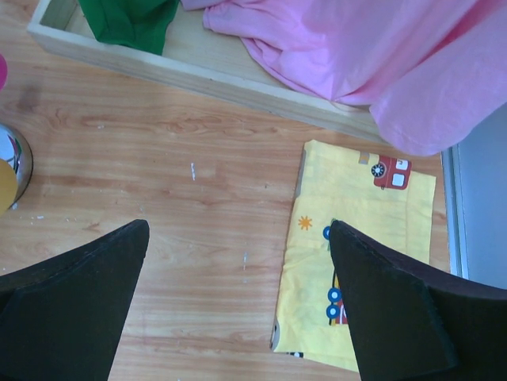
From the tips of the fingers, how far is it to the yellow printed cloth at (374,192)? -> Around 34.8 centimetres
